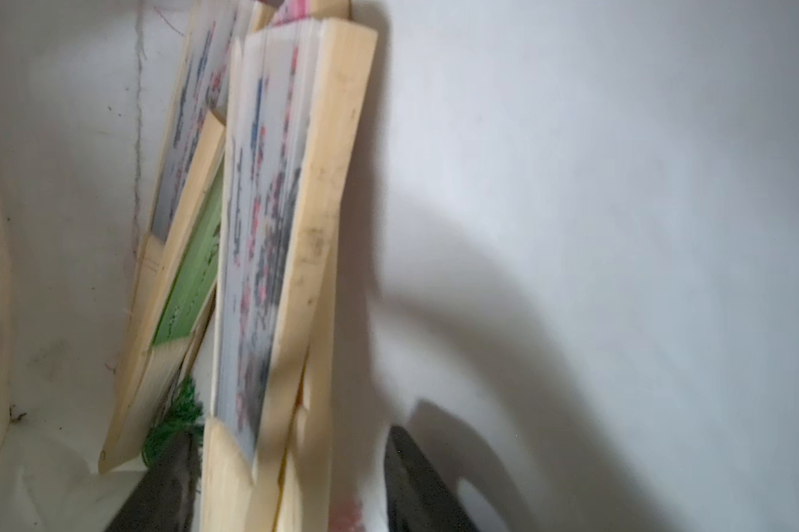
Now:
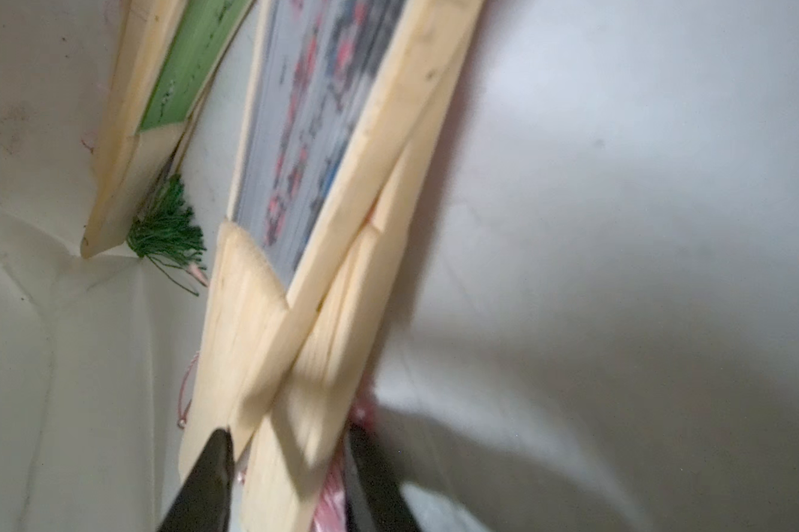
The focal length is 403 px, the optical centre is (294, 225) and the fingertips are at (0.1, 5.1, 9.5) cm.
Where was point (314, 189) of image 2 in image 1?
[258, 384]
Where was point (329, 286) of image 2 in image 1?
[284, 462]
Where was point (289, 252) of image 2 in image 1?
[251, 437]
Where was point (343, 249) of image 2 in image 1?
[286, 428]
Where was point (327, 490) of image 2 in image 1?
out of view
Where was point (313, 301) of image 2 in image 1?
[273, 476]
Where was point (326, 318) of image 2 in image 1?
[288, 490]
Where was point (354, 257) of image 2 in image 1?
[295, 433]
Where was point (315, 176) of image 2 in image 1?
[258, 374]
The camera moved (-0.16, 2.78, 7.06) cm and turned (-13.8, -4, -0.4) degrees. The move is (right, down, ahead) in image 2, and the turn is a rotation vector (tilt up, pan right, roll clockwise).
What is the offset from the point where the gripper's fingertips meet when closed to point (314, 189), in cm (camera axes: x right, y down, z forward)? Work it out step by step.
Match in image 1: (258, 384)
Lens distortion: small, but non-square pixels can throw off triangulation
Estimated depth ≈ 7.7 cm
Right of the camera = (x − centre x) × depth / focal length = (314 − 294) × 7.7 / 403 = 0.4 cm
Down from the camera = (y − centre y) × depth / focal length = (189 − 225) × 7.7 / 403 = -0.7 cm
From the fingertips = (right, down, depth) − fingertips = (0.4, -0.7, 7.7) − (0.1, 5.1, 9.5) = (0.3, -5.8, -1.8) cm
Would closing now pinch that exact spot? no
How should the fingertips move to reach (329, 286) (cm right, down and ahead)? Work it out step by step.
Match in image 1: (284, 462)
Lens distortion: small, but non-square pixels can throw off triangulation
Estimated depth ≈ 8.2 cm
Right of the camera = (x − centre x) × depth / focal length = (329 − 294) × 8.2 / 403 = 0.7 cm
Down from the camera = (y − centre y) × depth / focal length = (286 − 225) × 8.2 / 403 = 1.2 cm
From the fingertips = (right, down, depth) − fingertips = (0.7, 1.2, 8.2) − (0.1, 5.1, 9.5) = (0.6, -3.9, -1.3) cm
Would closing now pinch that exact spot? no
